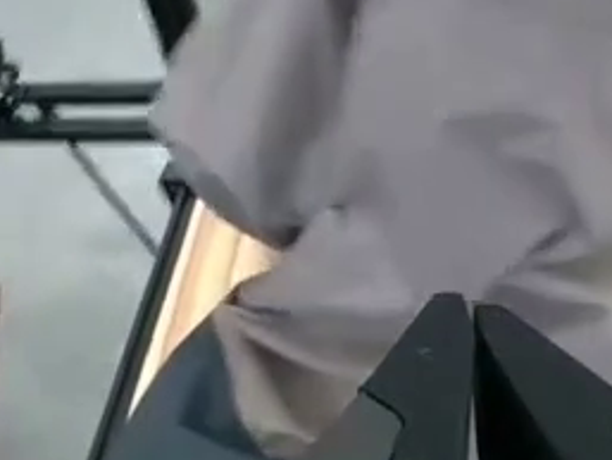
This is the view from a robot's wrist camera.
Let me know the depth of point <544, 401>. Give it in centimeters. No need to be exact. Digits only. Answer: 7
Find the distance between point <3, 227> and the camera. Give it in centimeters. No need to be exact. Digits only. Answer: 177
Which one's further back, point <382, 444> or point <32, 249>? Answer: point <32, 249>
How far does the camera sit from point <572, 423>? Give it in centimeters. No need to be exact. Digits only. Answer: 7
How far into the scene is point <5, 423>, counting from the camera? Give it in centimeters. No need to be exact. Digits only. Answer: 146
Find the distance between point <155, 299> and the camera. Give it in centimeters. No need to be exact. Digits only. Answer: 69
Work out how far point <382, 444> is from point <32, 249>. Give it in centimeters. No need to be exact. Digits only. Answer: 175
